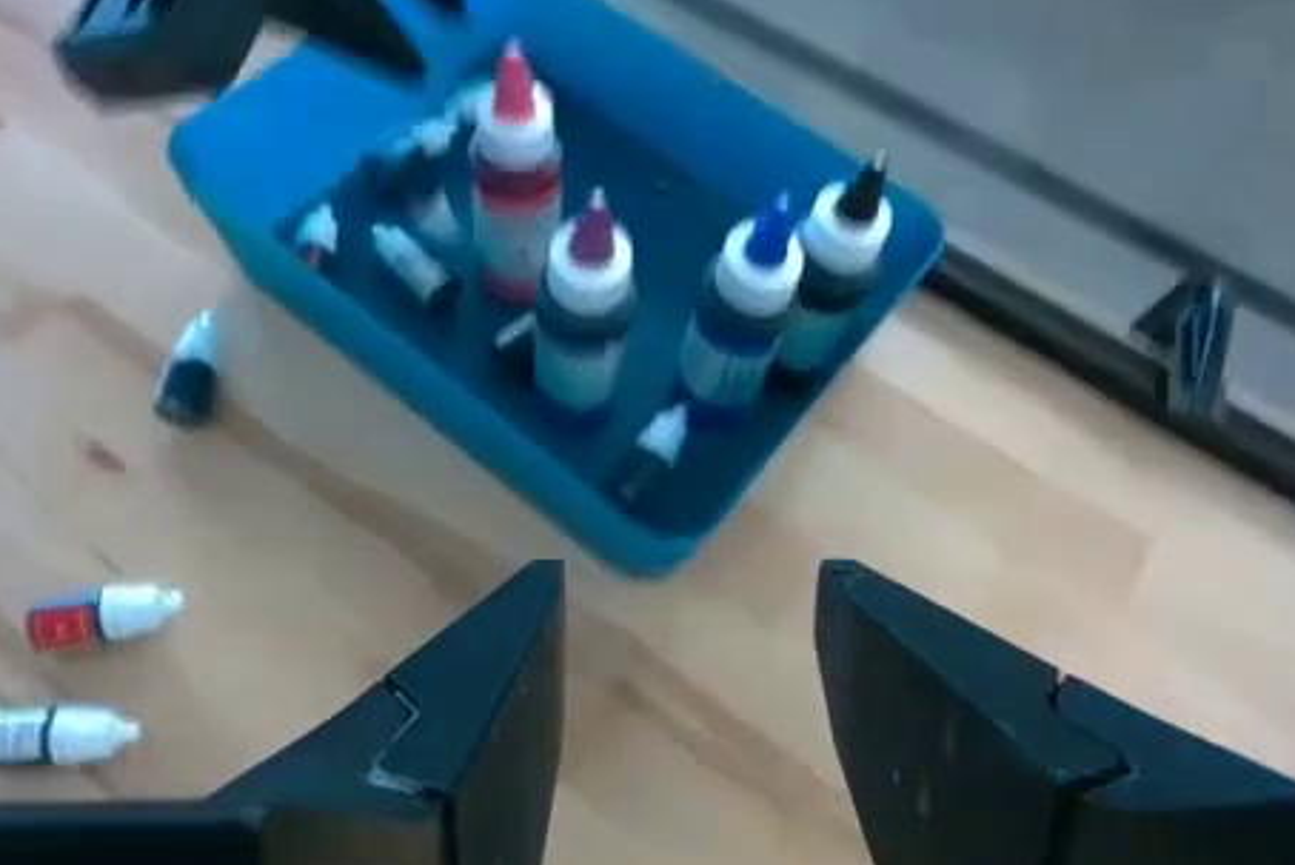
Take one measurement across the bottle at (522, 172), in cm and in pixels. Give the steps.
Real size ≈ 3.1 cm
Opposite edges: (474, 172), (560, 172)
Size in pixels = 560 - 474 = 86 px
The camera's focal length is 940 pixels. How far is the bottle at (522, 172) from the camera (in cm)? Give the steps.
Depth = focal length × real size / size in pixels = 940 × 3.1 / 86 = 33.9 cm
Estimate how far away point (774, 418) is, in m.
0.39
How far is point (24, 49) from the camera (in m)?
0.45
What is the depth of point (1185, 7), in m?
1.72
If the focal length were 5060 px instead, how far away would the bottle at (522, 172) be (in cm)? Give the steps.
Depth = focal length × real size / size in pixels = 5060 × 3.1 / 86 = 182.4 cm
